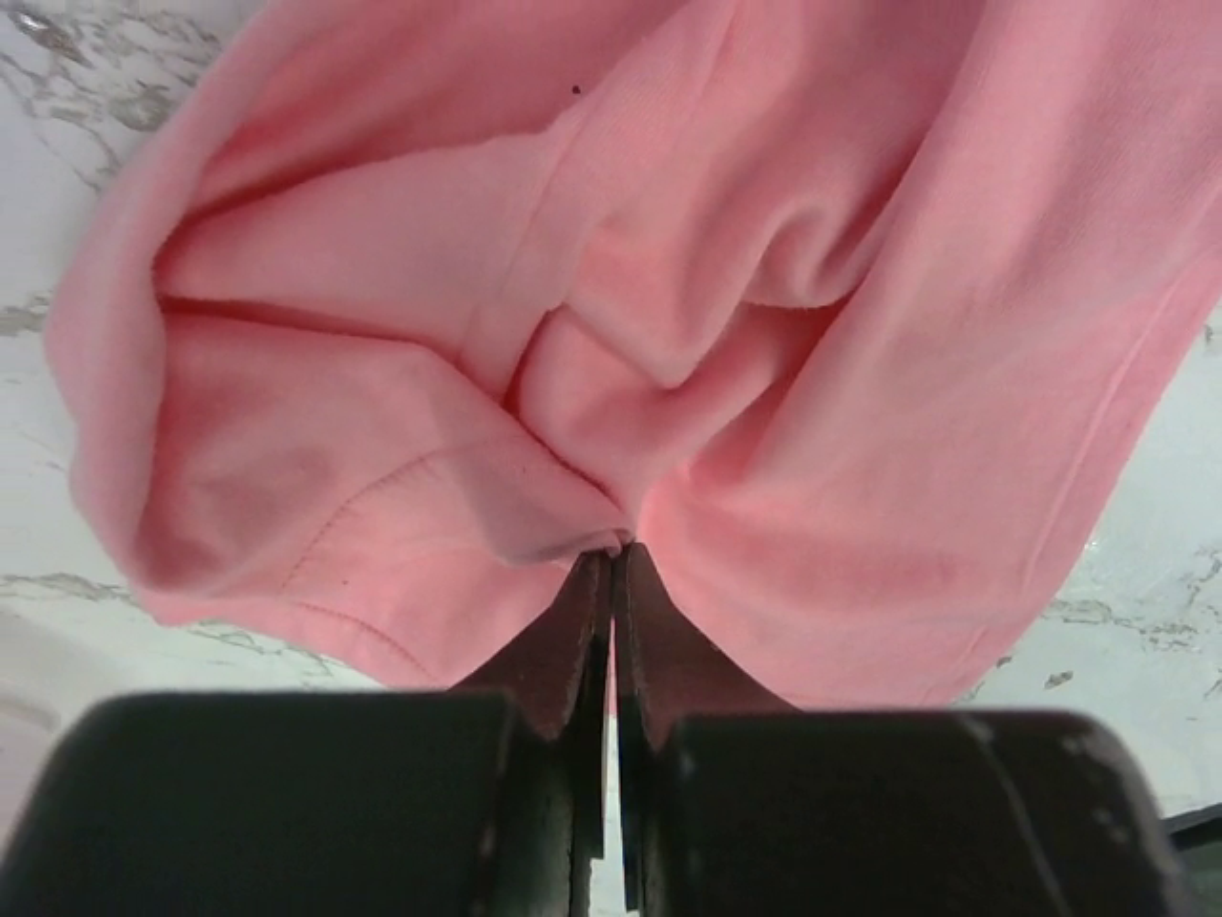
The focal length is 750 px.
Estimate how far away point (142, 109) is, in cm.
12.5
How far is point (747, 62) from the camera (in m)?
0.116
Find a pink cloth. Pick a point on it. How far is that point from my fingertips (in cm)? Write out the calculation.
Where the fingertips would meet: pixel (613, 555), depth ≈ 14.9 cm
Pink cloth: pixel (816, 297), depth ≈ 13.6 cm
Forward = object depth - fingertip depth = 13.6 - 14.9 = -1.3 cm
Right of the fingertips ≈ 3.7 cm
Down from the fingertips ≈ -4.8 cm
Distance = sqrt(forward^2 + right^2 + down^2) = sqrt((-1.3)^2 + 3.7^2 + (-4.8)^2) = 6.2 cm
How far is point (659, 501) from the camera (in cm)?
17.0
